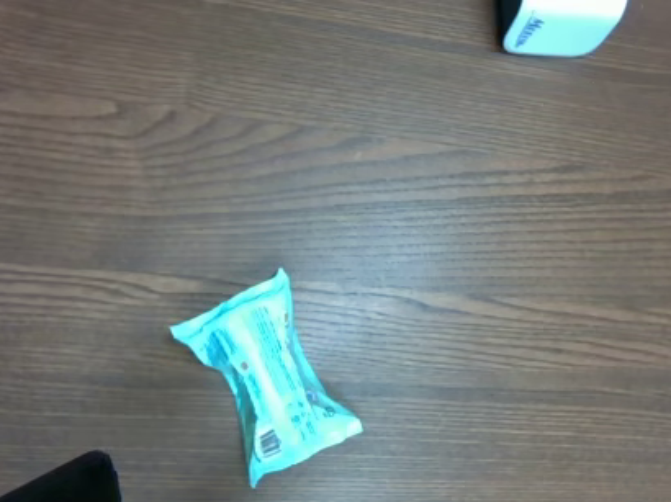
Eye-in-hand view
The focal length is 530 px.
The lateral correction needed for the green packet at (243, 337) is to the left.
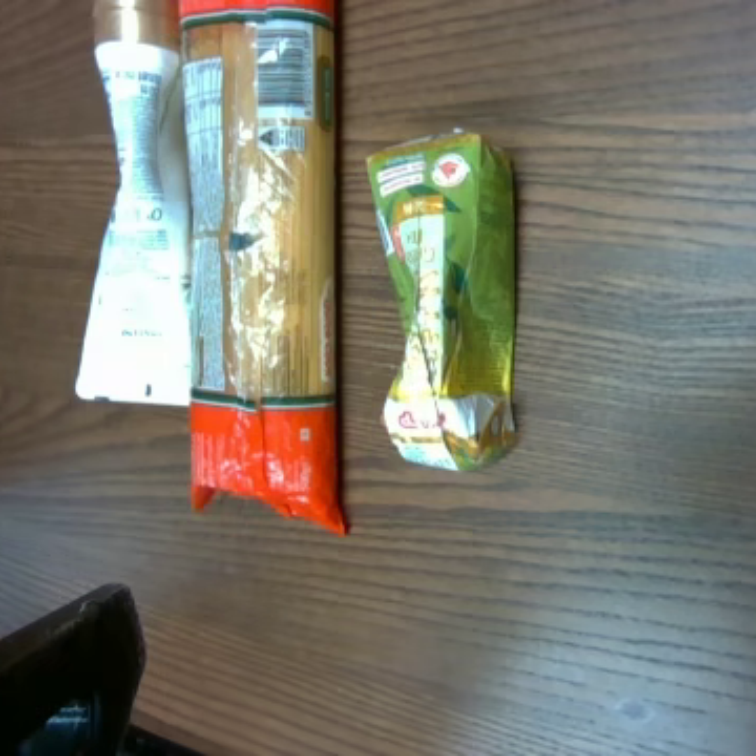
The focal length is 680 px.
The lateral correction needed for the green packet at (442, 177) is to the left.
